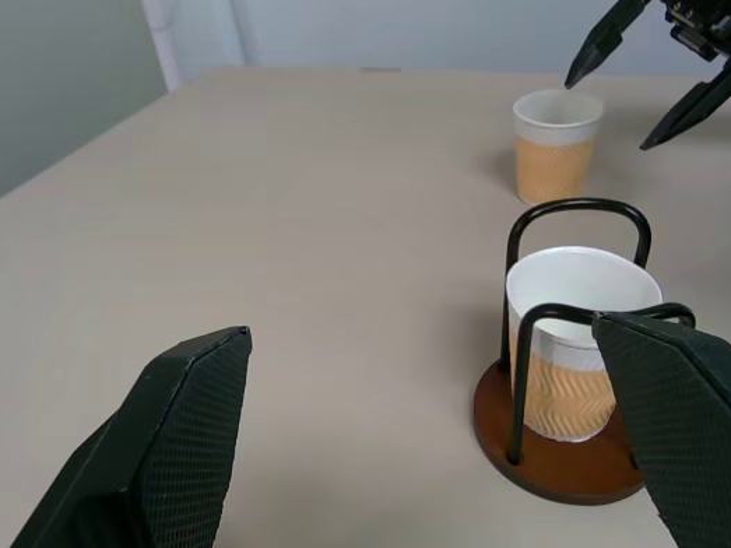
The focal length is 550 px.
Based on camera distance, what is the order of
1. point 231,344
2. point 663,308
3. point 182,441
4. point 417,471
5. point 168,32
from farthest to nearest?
point 168,32
point 417,471
point 663,308
point 231,344
point 182,441

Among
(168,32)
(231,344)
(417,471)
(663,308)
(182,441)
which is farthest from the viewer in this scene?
(168,32)

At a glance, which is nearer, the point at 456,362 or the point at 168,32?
the point at 456,362

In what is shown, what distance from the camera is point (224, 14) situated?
0.881 meters

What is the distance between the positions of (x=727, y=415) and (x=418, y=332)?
296mm

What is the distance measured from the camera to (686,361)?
7.5 centimetres

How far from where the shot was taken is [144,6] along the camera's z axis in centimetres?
88.0

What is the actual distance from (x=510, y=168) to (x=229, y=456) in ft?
1.482

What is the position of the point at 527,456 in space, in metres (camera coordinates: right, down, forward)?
(0.082, 0.093, 0.281)

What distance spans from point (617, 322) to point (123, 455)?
0.272 ft

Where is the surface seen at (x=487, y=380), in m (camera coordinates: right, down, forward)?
(0.069, 0.061, 0.317)

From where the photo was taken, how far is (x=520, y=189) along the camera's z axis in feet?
1.490

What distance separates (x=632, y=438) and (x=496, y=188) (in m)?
0.401

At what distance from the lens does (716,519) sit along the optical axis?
0.070m

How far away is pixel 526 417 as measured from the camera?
0.941 ft

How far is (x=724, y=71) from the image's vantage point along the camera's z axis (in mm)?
342

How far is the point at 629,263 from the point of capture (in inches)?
10.47

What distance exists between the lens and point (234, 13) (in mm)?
885

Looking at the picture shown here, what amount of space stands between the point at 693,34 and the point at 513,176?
0.562 ft

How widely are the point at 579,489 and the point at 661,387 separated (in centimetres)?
21.4

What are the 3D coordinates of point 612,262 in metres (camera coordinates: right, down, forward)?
(0.121, -0.006, 0.271)

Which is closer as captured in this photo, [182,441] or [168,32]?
[182,441]

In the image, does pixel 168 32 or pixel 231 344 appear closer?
pixel 231 344
